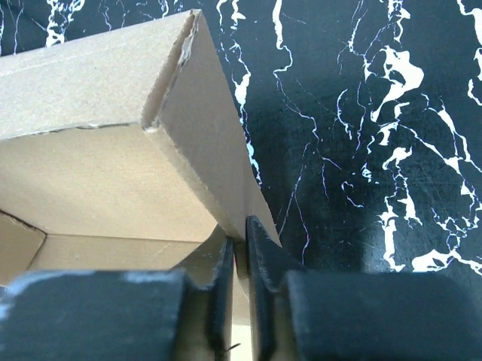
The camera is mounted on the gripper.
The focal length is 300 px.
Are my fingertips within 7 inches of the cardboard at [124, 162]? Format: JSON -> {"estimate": true}
